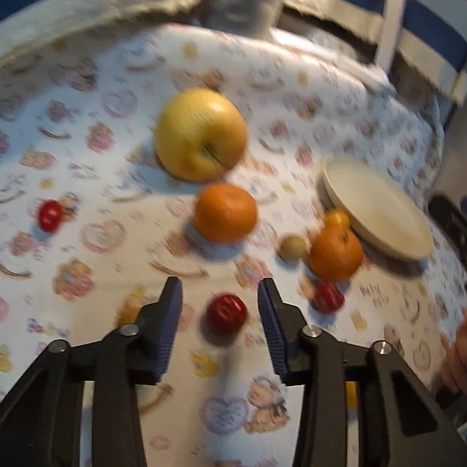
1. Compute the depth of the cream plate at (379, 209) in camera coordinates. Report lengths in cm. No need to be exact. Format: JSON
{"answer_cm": 29}
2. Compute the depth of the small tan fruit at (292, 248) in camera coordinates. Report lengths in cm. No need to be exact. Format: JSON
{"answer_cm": 19}
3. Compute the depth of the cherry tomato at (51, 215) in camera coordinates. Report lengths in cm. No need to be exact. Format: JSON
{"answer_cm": 16}
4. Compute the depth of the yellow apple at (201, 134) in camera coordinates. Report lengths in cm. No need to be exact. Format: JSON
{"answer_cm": 20}
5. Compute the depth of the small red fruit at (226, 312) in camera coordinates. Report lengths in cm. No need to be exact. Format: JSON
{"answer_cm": 13}
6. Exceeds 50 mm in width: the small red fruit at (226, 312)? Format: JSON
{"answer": false}
